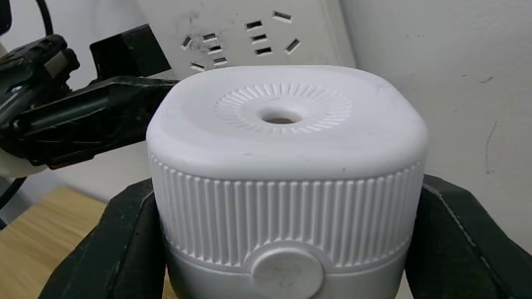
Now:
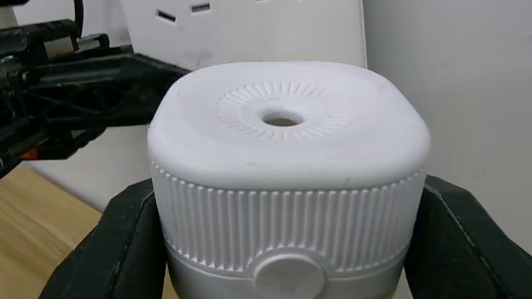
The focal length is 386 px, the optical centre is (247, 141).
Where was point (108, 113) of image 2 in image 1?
moved
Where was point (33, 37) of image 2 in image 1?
moved
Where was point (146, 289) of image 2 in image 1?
on the gripper
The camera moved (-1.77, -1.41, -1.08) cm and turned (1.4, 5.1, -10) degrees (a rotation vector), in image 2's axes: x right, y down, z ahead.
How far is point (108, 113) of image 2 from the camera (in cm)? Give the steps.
Same point in image 1: it moved, so can't triangulate
Depth by eye ≈ 14.8 cm
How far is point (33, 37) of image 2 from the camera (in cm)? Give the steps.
Same point in image 1: it moved, so can't triangulate
Depth by eye ≈ 15.8 cm
